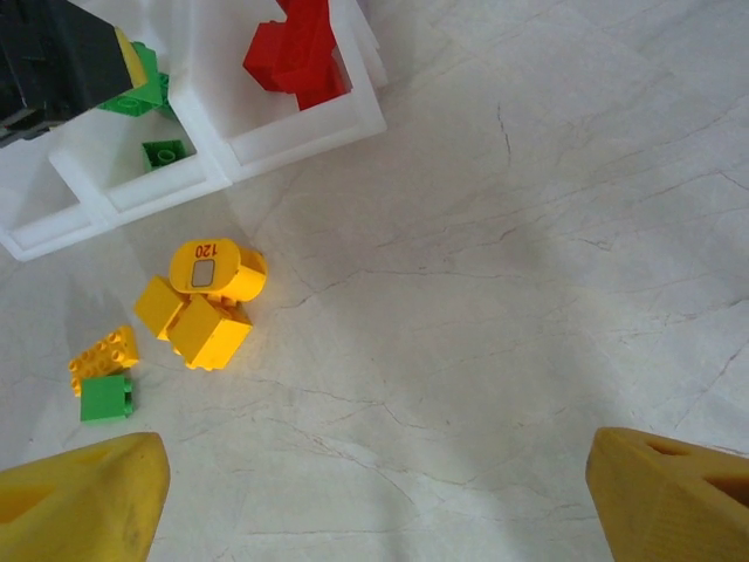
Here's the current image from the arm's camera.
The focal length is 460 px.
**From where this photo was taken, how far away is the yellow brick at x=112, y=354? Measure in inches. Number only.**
14.1

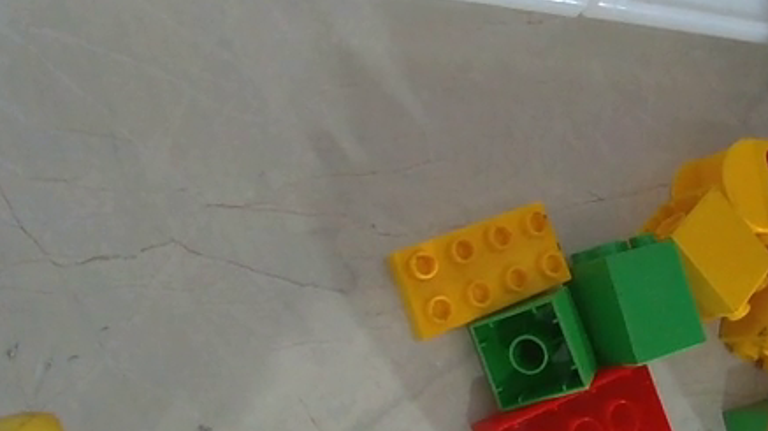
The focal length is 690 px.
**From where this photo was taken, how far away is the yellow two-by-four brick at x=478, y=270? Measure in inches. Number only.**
9.6

